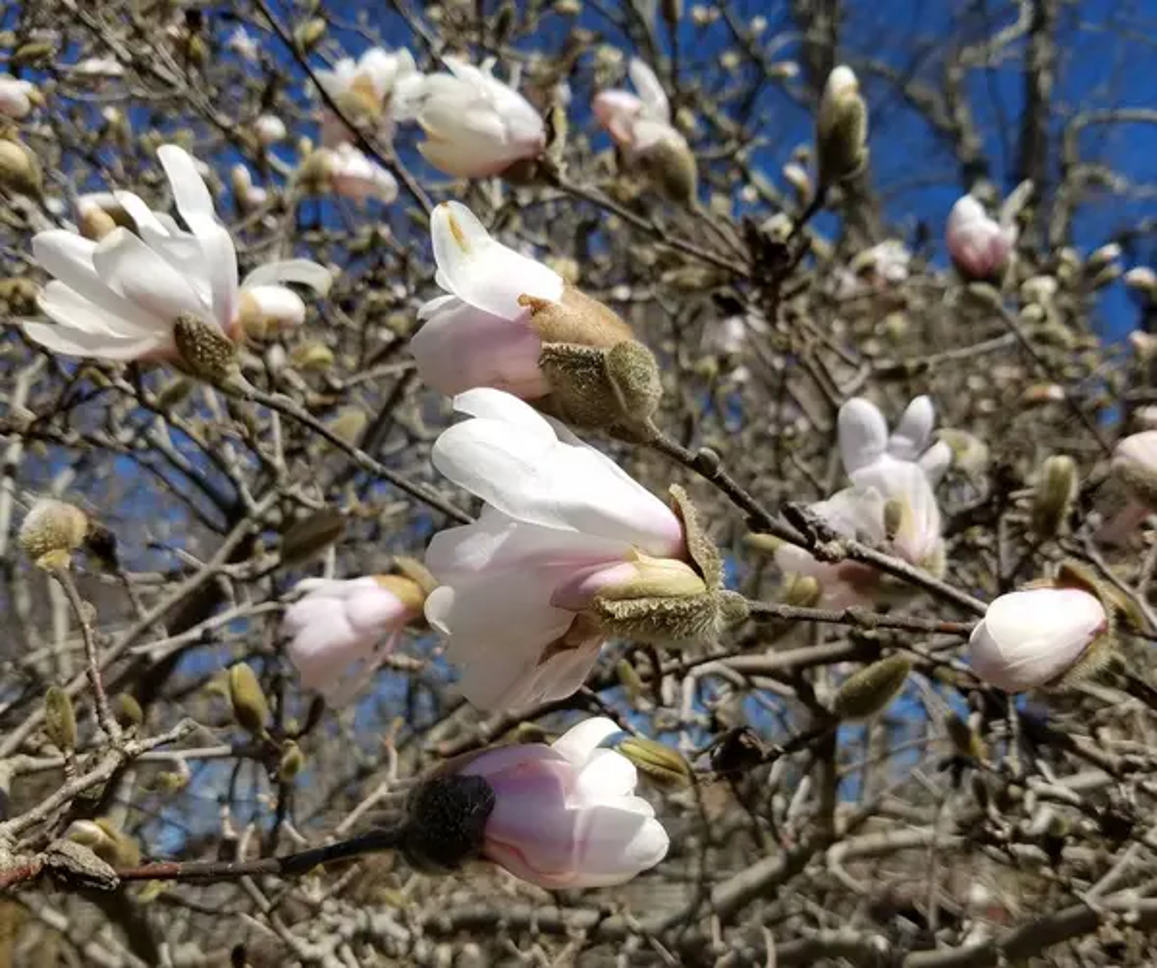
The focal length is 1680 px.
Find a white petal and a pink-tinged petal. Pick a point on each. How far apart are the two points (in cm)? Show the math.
White petal: pixel (486, 265), depth ~ 35.4 cm
Pink-tinged petal: pixel (479, 353), depth ~ 35.4 cm
Difference in the image plane ~ 1.9 cm
Depth difference = 35.4 - 35.4 = 0.0 cm
Distance = sqrt(difference in the image plane**2 + depth difference**2) = sqrt(1.9**2 + 0.0**2) = 1.9 cm
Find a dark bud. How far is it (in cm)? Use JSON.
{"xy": [446, 822], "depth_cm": 34.7}
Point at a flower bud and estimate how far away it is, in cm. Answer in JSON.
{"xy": [1038, 637], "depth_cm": 34.4}
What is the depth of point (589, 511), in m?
0.317
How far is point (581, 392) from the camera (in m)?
0.345
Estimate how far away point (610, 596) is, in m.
0.318
